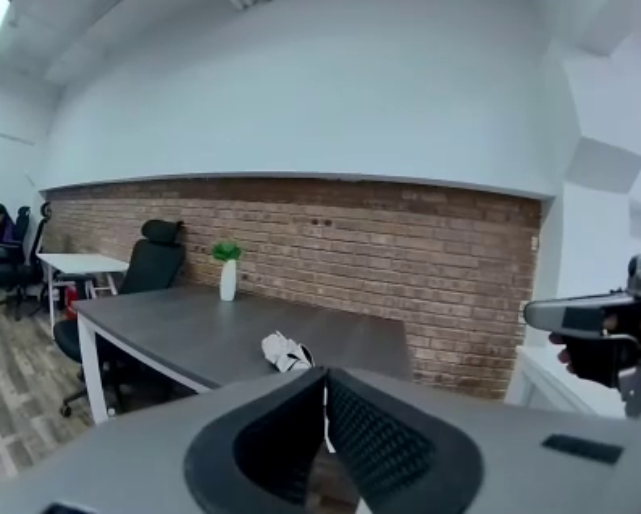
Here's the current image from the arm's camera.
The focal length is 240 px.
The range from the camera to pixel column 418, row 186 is 112.7 cm.
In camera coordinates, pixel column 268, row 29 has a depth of 122.2 cm.
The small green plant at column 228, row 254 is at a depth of 114.5 cm.
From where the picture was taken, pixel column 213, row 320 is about 85.3 cm away.
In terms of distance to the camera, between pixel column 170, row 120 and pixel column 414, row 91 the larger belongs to pixel column 170, row 120.
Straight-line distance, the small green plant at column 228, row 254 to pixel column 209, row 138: 76.3 cm.
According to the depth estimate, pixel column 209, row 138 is 131.2 cm from the camera.
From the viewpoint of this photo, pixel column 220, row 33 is 133.1 cm away.
